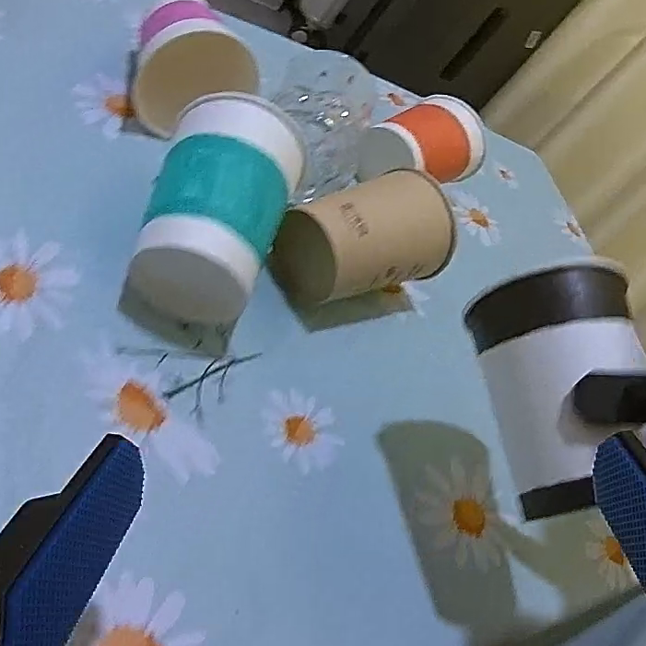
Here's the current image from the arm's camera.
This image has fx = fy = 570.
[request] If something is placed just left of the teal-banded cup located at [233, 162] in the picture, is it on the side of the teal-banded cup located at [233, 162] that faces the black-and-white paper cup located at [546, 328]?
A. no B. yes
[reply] A.
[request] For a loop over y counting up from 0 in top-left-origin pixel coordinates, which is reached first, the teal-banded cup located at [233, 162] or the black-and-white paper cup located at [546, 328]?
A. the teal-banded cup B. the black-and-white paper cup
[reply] A.
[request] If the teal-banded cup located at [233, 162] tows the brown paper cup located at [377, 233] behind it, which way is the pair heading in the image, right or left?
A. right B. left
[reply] B.
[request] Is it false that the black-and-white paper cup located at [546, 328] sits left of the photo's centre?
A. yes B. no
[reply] A.
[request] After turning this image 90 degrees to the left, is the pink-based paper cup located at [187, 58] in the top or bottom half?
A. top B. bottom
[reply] B.
